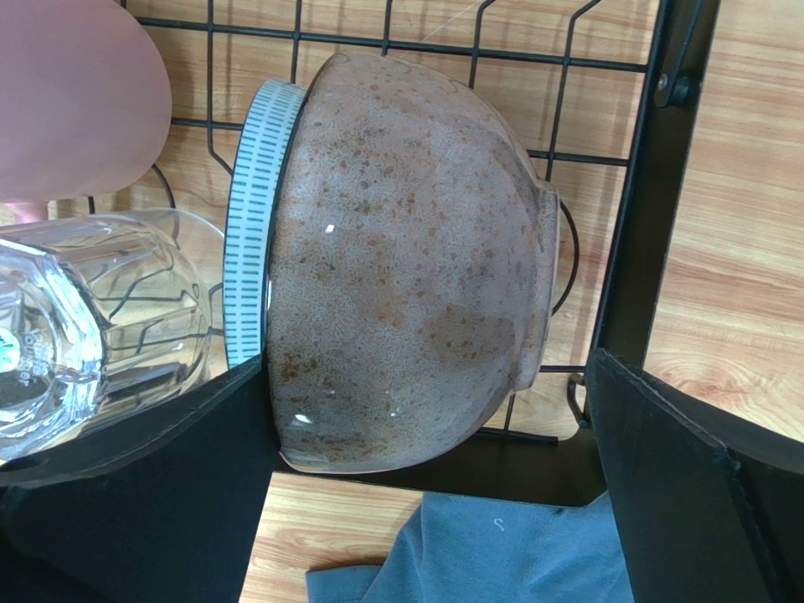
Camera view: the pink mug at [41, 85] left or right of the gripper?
left

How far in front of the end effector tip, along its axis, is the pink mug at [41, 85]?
6.4 cm

